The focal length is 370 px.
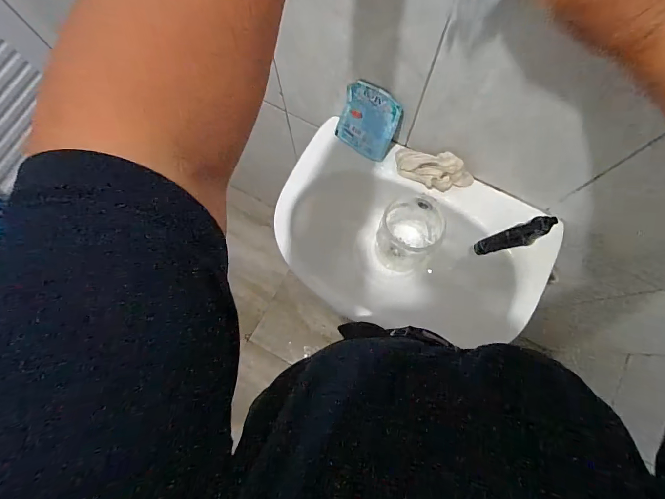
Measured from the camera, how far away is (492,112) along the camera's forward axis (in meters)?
0.465

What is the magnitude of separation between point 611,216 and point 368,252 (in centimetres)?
39.0

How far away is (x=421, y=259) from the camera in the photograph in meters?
0.679

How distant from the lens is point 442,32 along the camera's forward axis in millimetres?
395

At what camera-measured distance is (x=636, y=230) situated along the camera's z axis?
56.0 cm

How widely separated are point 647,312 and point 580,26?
2.477 feet

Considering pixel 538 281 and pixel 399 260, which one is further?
pixel 399 260

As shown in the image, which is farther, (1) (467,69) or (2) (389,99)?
(2) (389,99)

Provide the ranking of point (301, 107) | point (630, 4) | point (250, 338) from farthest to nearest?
point (250, 338)
point (301, 107)
point (630, 4)

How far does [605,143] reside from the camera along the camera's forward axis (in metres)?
0.423

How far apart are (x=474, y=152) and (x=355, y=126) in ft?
0.626

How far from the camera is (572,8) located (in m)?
0.264

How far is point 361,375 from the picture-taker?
0.325 m

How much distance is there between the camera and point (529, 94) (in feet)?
1.362

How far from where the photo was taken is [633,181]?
0.506m

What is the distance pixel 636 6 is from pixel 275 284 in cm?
123.6

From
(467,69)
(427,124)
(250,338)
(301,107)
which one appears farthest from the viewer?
(250,338)

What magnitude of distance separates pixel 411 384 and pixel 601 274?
54.0 centimetres

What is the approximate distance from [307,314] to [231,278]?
32.1cm

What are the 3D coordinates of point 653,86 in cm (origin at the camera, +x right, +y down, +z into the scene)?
(23.5, -12.0, 26.9)

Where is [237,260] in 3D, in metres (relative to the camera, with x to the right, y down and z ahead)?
(-0.336, 0.039, 1.291)

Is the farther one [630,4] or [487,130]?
[487,130]

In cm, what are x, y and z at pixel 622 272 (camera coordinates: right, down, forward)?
(50.1, 4.0, 63.4)
